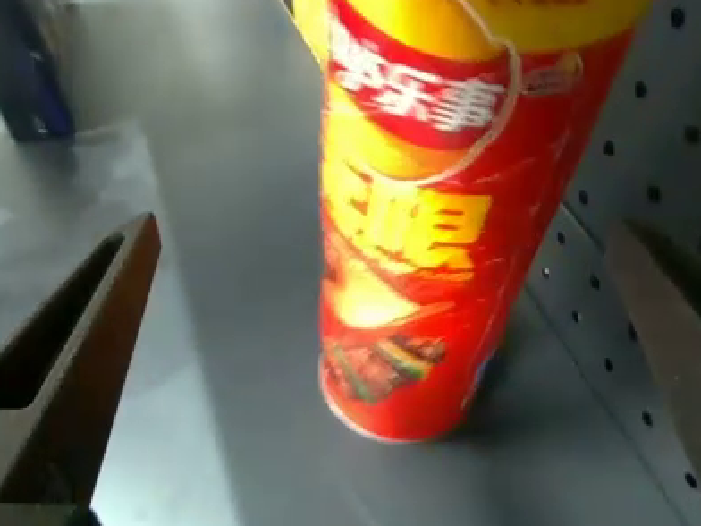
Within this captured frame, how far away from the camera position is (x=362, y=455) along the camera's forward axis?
0.24m

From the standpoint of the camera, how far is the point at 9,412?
7.5cm

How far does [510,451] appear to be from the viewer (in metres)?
0.25

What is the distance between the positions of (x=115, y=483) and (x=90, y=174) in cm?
17.4

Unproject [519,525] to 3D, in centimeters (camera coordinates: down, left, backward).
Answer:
(10.4, -6.7, -23.3)

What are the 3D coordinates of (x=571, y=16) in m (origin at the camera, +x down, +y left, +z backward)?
(-0.043, -0.038, -0.101)

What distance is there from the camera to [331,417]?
0.25 meters

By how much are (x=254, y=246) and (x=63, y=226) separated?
10.0 cm

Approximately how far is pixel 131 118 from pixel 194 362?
17.3 centimetres

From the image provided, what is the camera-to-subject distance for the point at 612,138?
0.673 ft

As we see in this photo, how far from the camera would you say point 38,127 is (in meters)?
0.33

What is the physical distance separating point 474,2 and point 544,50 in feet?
0.06

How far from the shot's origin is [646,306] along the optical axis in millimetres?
108

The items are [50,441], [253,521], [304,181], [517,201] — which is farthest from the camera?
[304,181]

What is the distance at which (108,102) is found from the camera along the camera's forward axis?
36.2 cm

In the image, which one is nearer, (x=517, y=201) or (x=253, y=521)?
(x=517, y=201)

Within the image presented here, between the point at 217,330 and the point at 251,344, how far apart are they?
0.02 metres

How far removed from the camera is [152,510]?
226 millimetres

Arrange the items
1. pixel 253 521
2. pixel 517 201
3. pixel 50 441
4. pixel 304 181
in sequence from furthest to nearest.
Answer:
pixel 304 181
pixel 253 521
pixel 517 201
pixel 50 441

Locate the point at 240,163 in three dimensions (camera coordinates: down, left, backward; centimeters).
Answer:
(-5.8, 6.4, -33.7)

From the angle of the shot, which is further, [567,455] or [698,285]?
[567,455]

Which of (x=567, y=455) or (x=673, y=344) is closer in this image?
(x=673, y=344)

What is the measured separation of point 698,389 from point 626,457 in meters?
0.17
